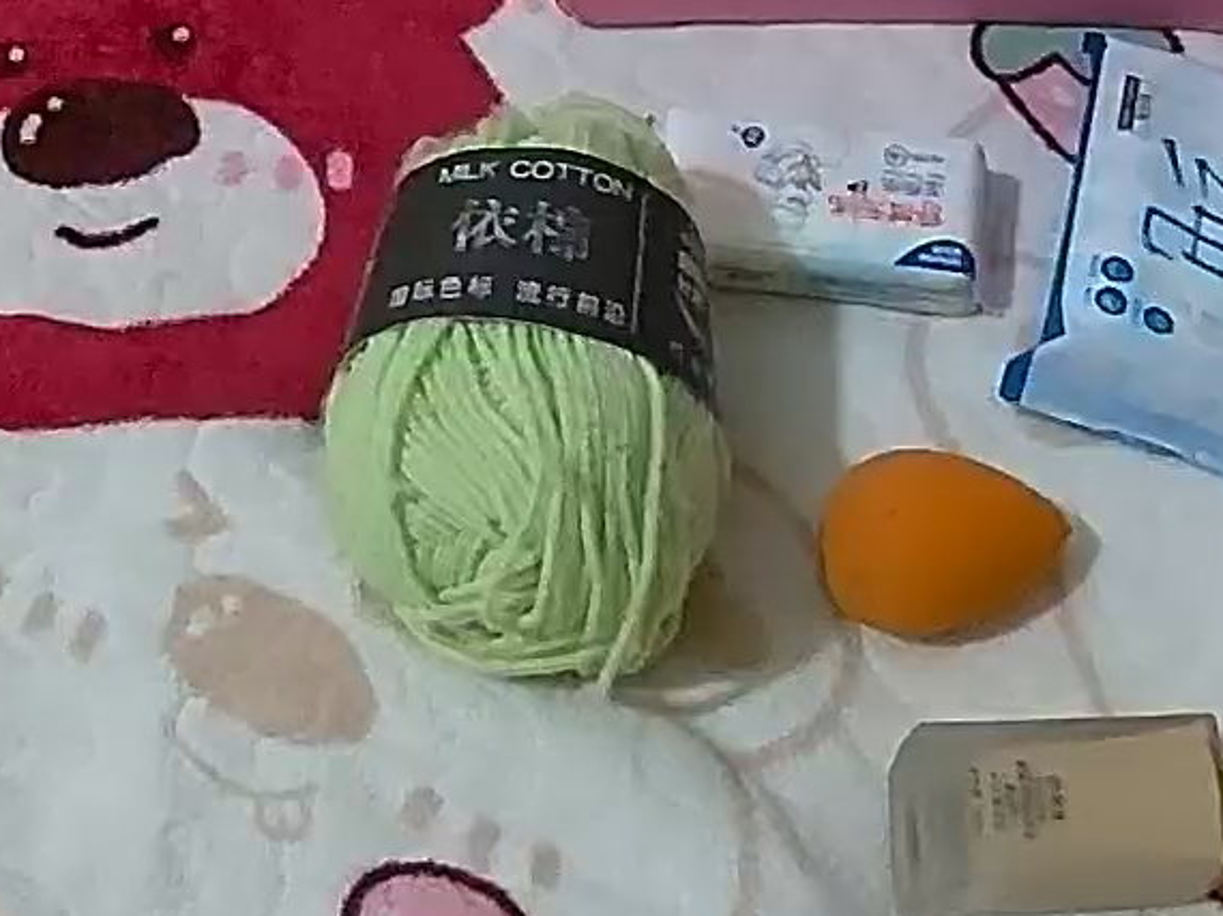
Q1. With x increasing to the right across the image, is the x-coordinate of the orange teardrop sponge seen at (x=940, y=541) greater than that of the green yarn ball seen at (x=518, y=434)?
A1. Yes

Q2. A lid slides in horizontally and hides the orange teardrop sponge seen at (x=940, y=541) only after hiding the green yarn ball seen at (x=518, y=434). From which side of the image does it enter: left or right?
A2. Left

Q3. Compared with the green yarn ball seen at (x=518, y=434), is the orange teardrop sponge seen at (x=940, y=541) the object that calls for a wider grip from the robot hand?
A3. No

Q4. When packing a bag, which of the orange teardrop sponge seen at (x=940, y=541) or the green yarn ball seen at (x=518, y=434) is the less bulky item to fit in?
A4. The orange teardrop sponge

